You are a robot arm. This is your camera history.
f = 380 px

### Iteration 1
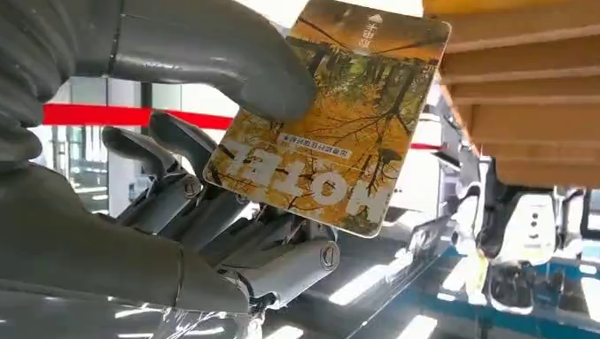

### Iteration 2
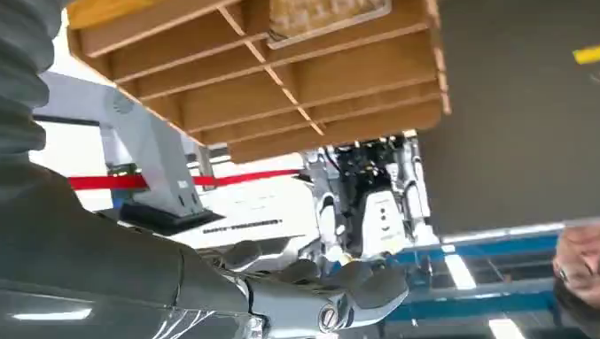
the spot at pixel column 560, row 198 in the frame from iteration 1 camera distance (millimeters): 1895
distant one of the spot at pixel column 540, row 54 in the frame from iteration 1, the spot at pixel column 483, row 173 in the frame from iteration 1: spot at pixel column 483, row 173 in the frame from iteration 1
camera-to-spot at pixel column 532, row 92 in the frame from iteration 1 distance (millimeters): 206
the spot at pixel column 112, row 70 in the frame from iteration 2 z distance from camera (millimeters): 255
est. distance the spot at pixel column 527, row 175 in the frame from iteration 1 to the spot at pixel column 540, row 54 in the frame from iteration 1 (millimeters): 134
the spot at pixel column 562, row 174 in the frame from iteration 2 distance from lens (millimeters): 286
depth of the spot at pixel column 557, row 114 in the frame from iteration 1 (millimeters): 236
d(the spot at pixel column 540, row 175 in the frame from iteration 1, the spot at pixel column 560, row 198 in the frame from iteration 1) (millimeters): 1975
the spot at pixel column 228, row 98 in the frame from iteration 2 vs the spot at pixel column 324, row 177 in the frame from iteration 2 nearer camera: spot at pixel column 228, row 98 in the frame from iteration 2
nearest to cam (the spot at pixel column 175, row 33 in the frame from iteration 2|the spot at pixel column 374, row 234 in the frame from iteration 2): spot at pixel column 175, row 33 in the frame from iteration 2
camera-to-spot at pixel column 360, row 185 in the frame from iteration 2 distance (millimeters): 2197
